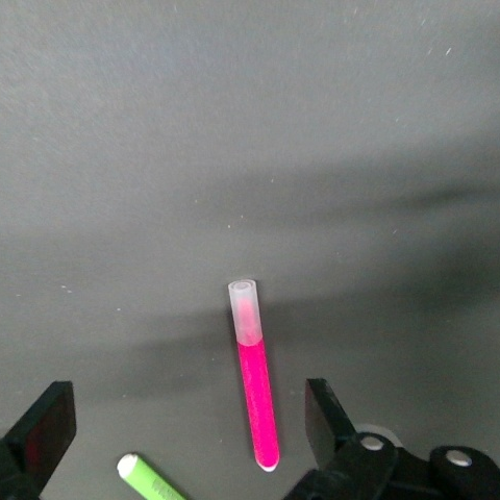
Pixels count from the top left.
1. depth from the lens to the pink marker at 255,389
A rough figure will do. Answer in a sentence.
The camera sees the pink marker at 255,389 at a depth of 25 cm.
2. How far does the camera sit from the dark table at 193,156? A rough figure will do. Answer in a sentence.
The dark table at 193,156 lies at roughly 21 cm from the camera.
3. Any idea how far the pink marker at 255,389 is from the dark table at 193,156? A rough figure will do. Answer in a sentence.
The Euclidean distance from the pink marker at 255,389 to the dark table at 193,156 measures 14 cm.
